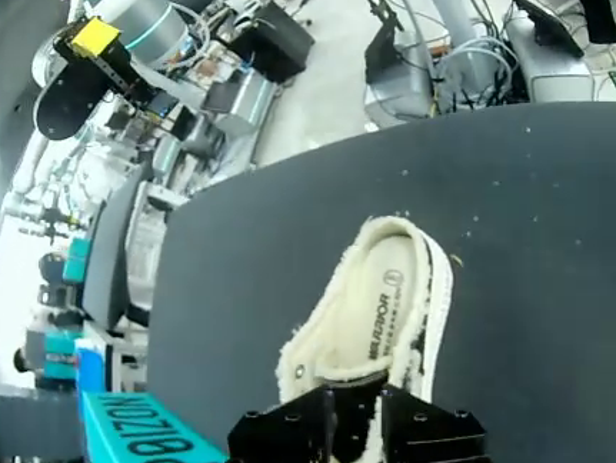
| the cream low-top shoe seen at column 369, row 315 camera range | 20 cm. |
| closer one (the surface at column 197, row 315, the surface at column 558, row 335) | The surface at column 558, row 335. |
| nearer of the surface at column 149, row 382 and the surface at column 405, row 249 | The surface at column 405, row 249. |
| the surface at column 207, row 190 z distance from camera | 55 cm. |
| sensor-to-surface at column 385, row 125 distance | 103 cm. |
